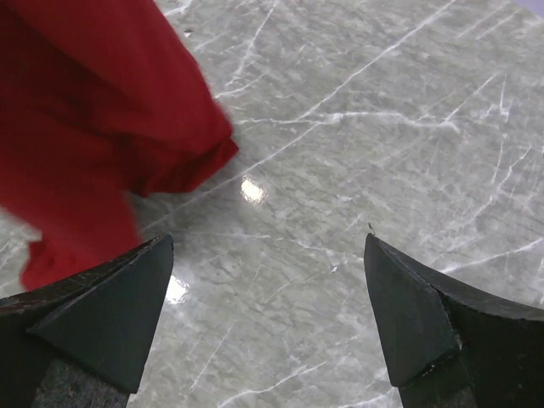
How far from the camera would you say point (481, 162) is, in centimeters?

Approximately 39.7 centimeters

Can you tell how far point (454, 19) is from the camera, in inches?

Approximately 17.1 inches

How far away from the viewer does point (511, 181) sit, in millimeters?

Approximately 391 millimeters

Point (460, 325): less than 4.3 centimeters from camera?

No

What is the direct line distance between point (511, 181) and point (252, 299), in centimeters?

Approximately 33.4 centimeters

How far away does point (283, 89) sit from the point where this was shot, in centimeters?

Approximately 42.8 centimeters

